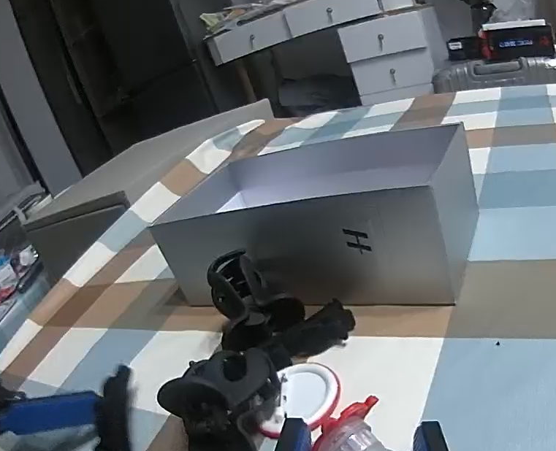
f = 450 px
I want to know how far the open grey box at column 322, row 242 is from the camera. [centimeters] Number only.
Answer: 22.2
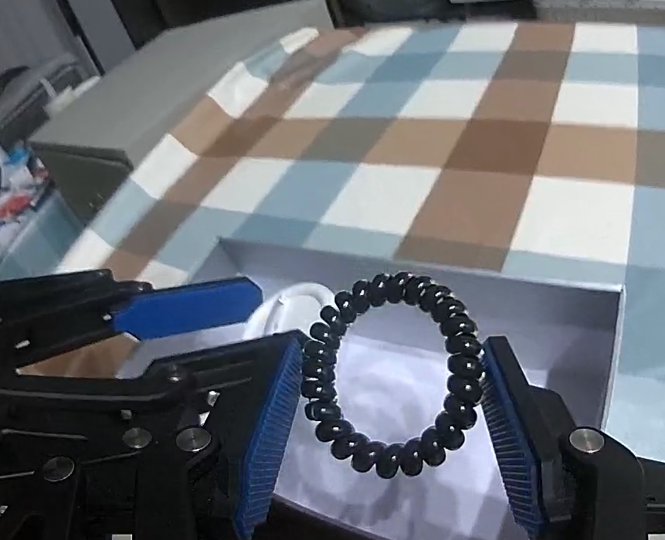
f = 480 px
I want to know how far point column 622, row 206 is from the camera. [centimeters] Number only.
Answer: 23.0
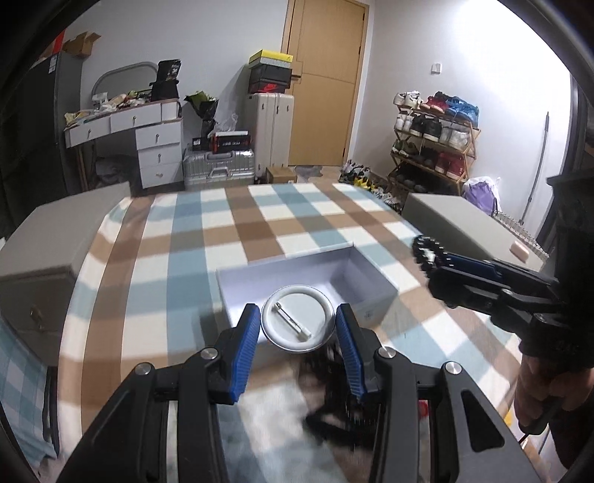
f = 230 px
I want to know how far the round white pin badge at column 297, row 322 is from the camera. [centimeters] Number only.
Answer: 12.0
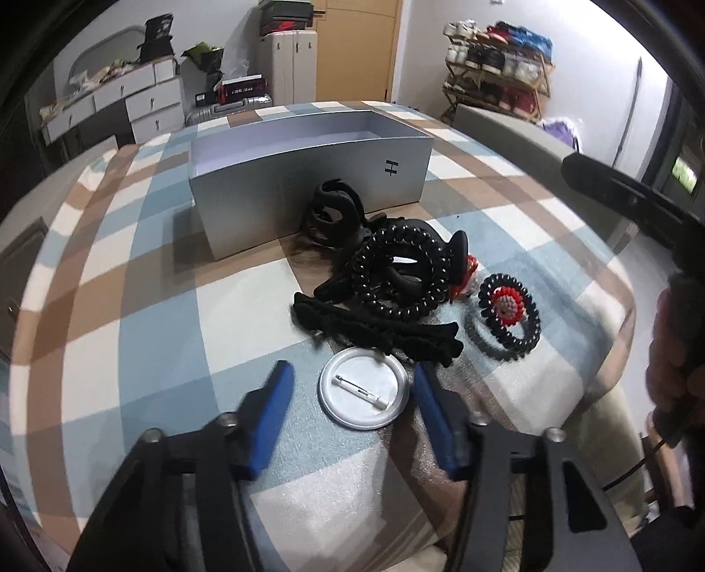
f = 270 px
I want to know how far the open grey box at column 308, row 175 is from the camera. [centimeters] Number only.
Answer: 16.0
